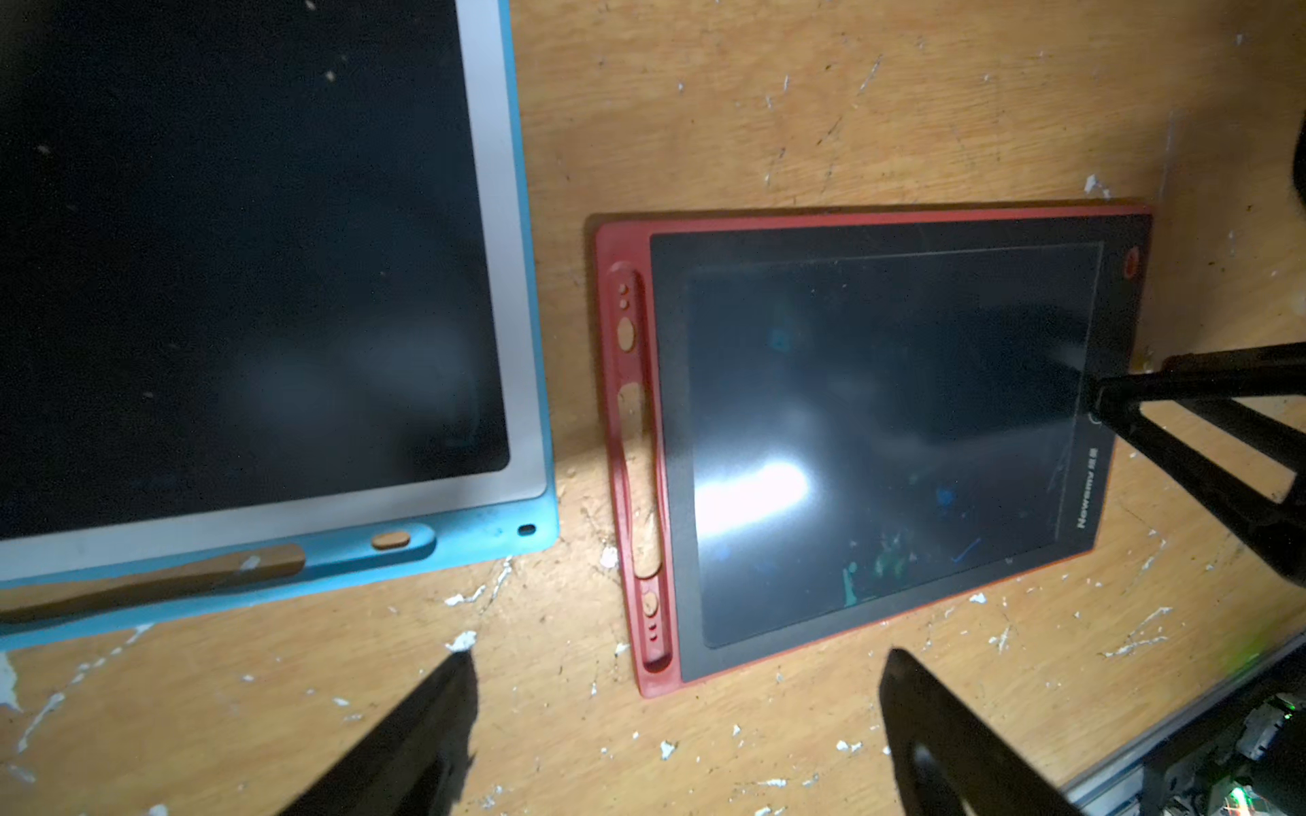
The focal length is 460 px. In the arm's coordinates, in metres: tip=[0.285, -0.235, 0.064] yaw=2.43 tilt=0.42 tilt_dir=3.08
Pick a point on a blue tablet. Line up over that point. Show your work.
Blue tablet: pixel (246, 297)
Where the gripper would land: (608, 544)
Offset right in the picture ≈ -0.080 m
Offset up in the picture ≈ 0.072 m
Picture right, in the arm's axes = (cos(yaw), sin(yaw)) = (cos(2.43), sin(2.43)) = (-0.757, 0.653)
Picture up, in the arm's axes = (-sin(yaw), cos(yaw)) = (-0.653, -0.757)
Move = offset right × picture right + offset up × picture up = -0.080 × (-0.757, 0.653) + 0.072 × (-0.653, -0.757) = (0.014, -0.107) m
Goal = tip + move = (0.285, -0.235) + (0.014, -0.107) = (0.299, -0.342) m
Distance to move = √(0.014² + (-0.107)²) = 0.108 m
Lined up to begin with (within 0.02 m)? 0.108 ≥ 0.02, so no
